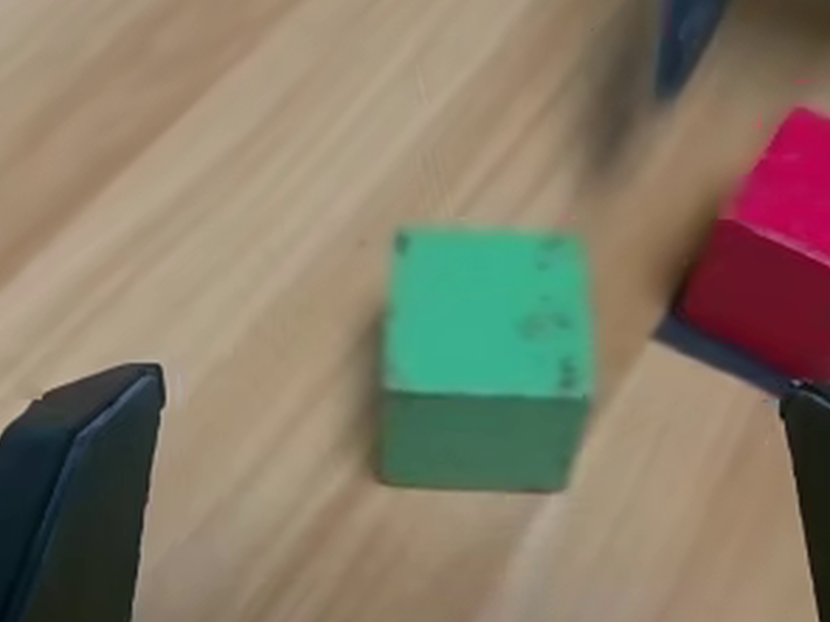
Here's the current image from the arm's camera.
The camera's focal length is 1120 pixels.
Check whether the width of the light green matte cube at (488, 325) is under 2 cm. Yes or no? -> no
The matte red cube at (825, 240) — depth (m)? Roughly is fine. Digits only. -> 0.22
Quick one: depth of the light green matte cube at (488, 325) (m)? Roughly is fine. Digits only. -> 0.21
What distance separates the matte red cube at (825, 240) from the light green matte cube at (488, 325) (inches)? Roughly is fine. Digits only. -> 3
